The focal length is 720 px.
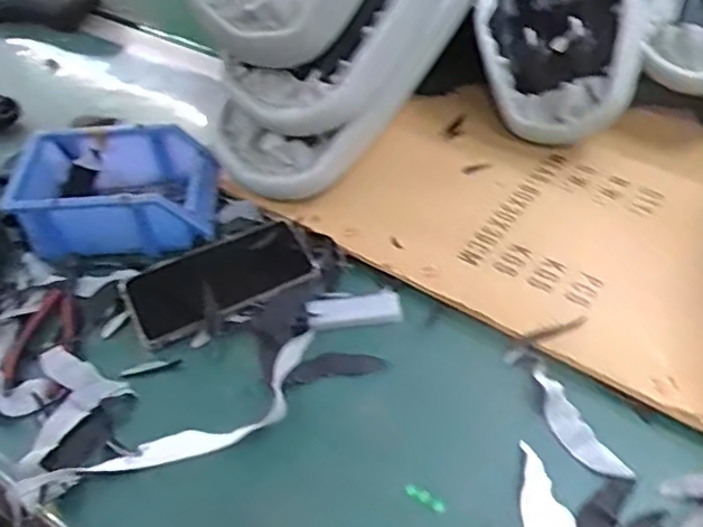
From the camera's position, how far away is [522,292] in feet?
2.07

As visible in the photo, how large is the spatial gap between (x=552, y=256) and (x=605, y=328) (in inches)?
3.44

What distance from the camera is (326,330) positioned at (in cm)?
62.2

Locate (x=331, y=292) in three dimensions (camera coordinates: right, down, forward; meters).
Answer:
(-0.018, 0.026, 0.649)

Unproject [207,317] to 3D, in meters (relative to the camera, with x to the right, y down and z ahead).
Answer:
(-0.126, 0.047, 0.628)

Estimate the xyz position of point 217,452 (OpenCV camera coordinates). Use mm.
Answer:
(-103, 146, 554)

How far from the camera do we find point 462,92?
85.5 centimetres

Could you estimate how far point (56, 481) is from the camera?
0.53 metres

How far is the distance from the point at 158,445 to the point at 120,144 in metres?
0.32

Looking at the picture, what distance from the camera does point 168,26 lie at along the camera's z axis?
4.136 ft

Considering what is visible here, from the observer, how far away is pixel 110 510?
52.5 cm

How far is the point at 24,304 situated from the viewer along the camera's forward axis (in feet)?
2.12

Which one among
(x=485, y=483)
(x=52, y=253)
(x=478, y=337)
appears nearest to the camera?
(x=485, y=483)

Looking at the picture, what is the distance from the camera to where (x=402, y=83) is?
0.70 meters

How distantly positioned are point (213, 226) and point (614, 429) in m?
0.40

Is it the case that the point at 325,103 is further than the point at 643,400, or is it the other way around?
the point at 325,103

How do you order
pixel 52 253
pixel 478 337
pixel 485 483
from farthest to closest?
pixel 52 253
pixel 478 337
pixel 485 483

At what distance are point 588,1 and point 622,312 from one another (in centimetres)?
34.5

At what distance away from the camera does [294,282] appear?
0.65 meters

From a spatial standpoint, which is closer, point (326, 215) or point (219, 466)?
point (219, 466)

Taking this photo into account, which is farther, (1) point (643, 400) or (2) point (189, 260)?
(2) point (189, 260)

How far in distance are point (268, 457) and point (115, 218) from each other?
26.3cm

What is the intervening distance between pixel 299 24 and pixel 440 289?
259 mm
